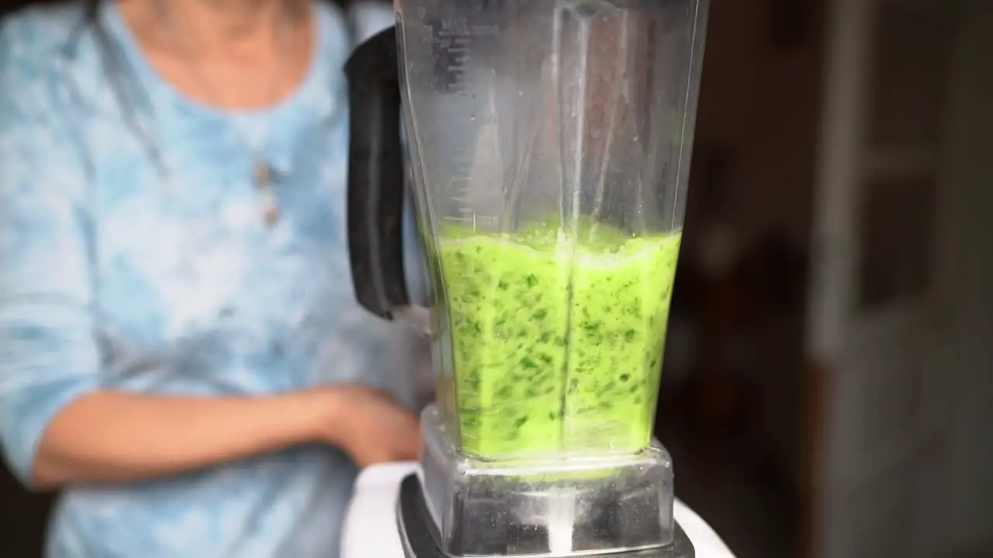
> Does the blender jar handle seen at (376, 177) measure wider than 2 centimeters across? (yes/no)
Yes
> what length is the pendant seen at (266, 193)
Give it in centimeters.
4.3
> For this image, determine the depth of the pendant seen at (266, 193). Give it in centimeters.
86.8
